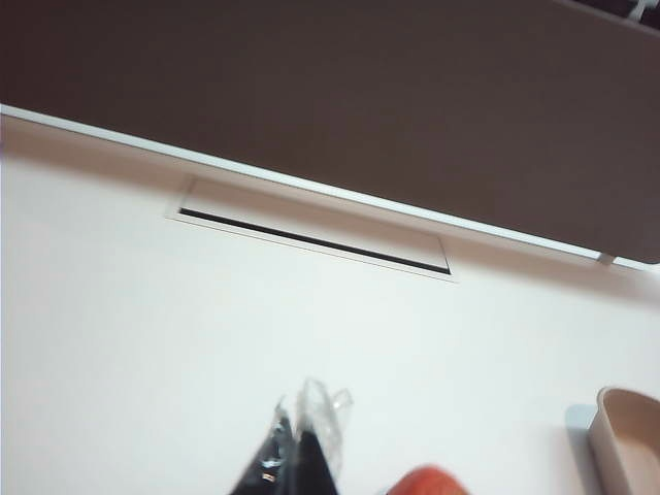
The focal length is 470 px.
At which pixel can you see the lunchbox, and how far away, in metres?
(627, 432), 0.489 metres

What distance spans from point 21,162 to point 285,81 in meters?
0.35

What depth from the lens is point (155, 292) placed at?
0.48m

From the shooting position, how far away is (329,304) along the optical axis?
0.54m

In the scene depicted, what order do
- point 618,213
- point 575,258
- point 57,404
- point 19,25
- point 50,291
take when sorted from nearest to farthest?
point 57,404, point 50,291, point 19,25, point 618,213, point 575,258

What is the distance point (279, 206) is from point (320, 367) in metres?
0.28

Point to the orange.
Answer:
[431, 480]

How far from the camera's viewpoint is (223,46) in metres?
0.59

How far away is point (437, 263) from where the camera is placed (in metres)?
0.67

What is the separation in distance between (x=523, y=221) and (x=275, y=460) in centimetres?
73.8

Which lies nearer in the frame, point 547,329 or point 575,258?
point 547,329

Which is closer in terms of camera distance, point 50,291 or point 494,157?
point 50,291

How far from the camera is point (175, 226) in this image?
1.874 feet

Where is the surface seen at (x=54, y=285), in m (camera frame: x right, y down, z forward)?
(-0.272, 0.035, 0.450)

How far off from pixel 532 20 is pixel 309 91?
0.926 feet

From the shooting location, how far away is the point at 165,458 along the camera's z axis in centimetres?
35.1

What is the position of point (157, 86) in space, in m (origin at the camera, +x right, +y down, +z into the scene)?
(-0.241, -0.216, 0.624)

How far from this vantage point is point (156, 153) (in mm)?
695

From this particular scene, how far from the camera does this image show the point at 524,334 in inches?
23.23
